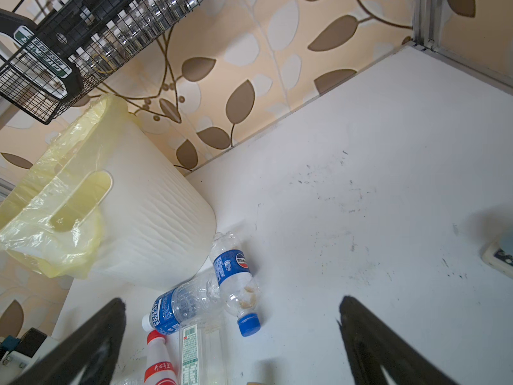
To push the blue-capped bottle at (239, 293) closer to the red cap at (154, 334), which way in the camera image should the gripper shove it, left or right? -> left
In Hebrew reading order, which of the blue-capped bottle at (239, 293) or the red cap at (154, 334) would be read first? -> the blue-capped bottle
